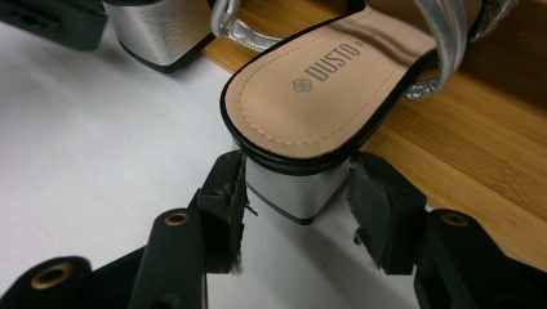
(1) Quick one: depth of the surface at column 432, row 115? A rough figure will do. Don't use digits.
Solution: One hundred fifty-six millimetres
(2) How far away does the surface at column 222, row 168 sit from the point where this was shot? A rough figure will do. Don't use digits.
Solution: Eighty-four millimetres
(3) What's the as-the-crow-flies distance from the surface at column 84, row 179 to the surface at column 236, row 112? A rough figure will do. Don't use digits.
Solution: One hundred twenty millimetres
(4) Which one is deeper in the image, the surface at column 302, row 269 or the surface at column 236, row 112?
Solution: The surface at column 302, row 269
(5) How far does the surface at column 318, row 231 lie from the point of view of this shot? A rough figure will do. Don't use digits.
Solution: One hundred thirty-eight millimetres
